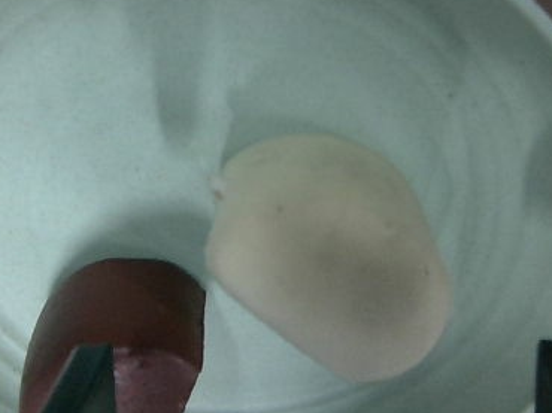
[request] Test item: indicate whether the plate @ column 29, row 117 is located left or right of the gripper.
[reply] Hmm, left.
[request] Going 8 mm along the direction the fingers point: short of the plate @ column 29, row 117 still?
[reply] yes
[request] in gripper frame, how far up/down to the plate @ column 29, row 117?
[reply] It's 55 mm up.
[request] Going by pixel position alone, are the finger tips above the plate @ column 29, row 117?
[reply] No.
